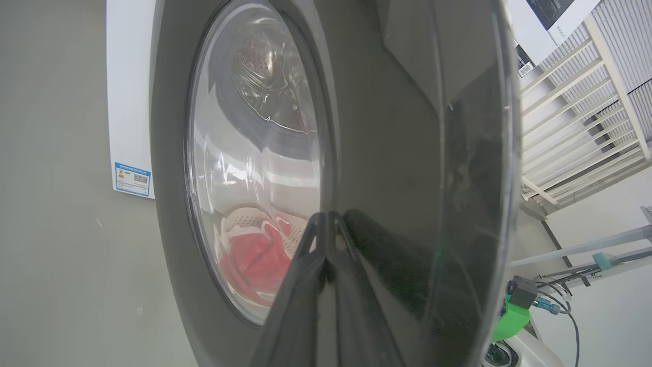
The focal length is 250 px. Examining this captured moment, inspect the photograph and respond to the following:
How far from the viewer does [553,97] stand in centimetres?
151.4

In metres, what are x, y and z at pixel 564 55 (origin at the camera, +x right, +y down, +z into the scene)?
(1.345, -0.787, 1.314)

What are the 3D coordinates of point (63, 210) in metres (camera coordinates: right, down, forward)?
(-0.609, 0.037, 0.536)

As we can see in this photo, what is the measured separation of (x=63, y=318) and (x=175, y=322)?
0.210m

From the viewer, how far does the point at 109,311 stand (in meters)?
0.508

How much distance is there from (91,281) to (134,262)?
0.283ft

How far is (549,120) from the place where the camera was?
1.668 metres

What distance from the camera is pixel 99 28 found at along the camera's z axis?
2.645 ft

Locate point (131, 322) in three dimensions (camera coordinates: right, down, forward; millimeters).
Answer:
(-430, 284, 520)

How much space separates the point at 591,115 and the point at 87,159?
2683mm

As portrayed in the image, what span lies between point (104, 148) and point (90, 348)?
493 millimetres

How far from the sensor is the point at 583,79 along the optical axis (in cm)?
140.9

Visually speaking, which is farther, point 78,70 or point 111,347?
point 78,70

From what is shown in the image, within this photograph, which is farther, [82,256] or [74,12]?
[74,12]

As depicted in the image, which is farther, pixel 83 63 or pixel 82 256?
pixel 83 63

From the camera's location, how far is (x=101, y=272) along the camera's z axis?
1.739 ft

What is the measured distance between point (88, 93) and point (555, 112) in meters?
2.464

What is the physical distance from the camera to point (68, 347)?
44.2cm

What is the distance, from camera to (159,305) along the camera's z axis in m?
0.567

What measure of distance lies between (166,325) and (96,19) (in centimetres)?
107.2

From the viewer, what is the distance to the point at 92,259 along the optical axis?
53.0 centimetres
